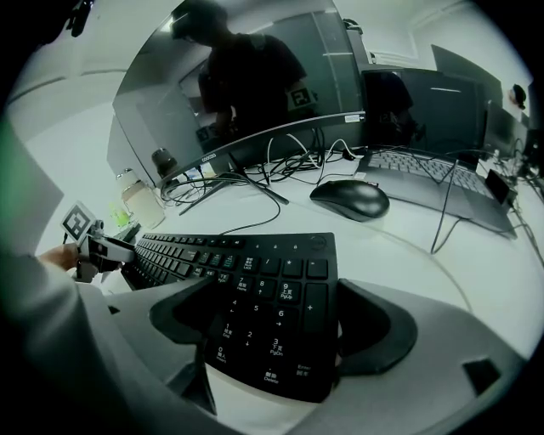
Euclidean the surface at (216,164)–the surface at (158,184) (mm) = 231
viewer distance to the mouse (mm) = 151
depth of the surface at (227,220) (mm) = 235
